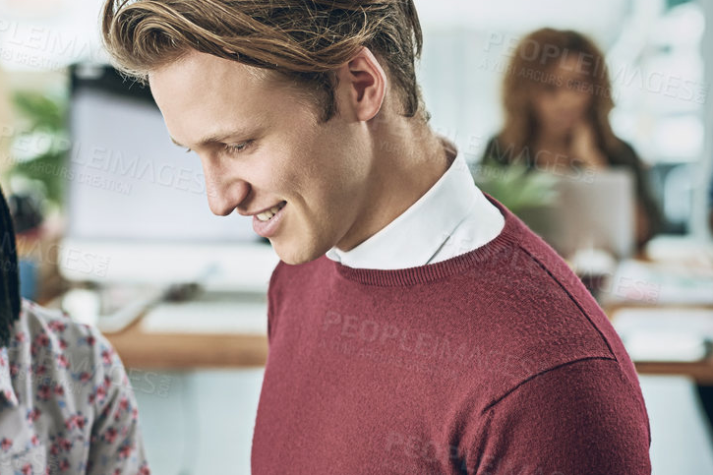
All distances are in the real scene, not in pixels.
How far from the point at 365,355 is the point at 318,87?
226 mm

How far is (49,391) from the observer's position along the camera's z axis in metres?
1.56

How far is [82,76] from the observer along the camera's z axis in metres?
3.63

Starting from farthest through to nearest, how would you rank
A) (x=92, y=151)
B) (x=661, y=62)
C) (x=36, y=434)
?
(x=661, y=62) → (x=92, y=151) → (x=36, y=434)

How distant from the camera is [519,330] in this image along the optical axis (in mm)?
1089

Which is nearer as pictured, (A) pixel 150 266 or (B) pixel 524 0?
(A) pixel 150 266

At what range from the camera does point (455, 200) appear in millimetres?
1187

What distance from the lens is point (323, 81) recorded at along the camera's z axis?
112 centimetres

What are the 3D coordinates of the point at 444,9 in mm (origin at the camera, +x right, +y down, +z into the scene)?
(382, -982, 6441)

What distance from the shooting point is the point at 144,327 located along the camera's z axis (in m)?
3.57

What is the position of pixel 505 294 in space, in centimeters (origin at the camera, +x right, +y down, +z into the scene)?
(11, 4, 113)

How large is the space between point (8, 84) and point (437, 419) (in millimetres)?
5833

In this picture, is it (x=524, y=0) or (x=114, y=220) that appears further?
(x=524, y=0)

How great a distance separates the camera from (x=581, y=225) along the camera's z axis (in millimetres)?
4017

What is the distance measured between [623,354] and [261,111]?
33 cm

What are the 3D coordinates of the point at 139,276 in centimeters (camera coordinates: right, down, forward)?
(-54, 10, 370)

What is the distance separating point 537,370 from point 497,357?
4cm

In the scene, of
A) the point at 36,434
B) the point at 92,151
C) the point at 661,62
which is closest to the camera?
the point at 36,434

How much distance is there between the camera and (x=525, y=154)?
4.25 metres

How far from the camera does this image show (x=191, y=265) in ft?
12.3

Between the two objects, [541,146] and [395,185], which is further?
[541,146]

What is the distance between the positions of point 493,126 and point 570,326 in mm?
5489

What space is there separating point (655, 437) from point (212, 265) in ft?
6.27
